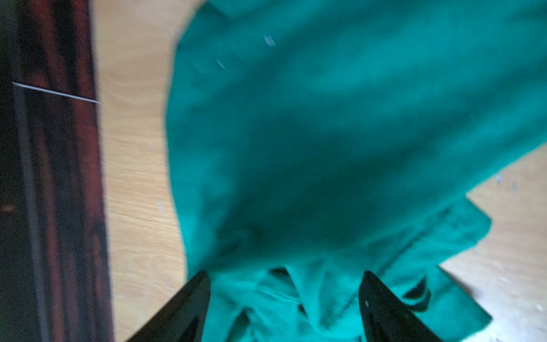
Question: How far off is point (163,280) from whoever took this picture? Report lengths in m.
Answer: 0.212

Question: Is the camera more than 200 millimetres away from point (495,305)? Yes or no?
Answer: no

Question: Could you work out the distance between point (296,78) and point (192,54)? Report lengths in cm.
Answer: 10.1

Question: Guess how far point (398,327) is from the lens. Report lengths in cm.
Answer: 6.3

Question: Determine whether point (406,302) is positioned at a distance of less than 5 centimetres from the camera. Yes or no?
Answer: no

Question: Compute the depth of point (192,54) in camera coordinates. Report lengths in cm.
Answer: 17.0

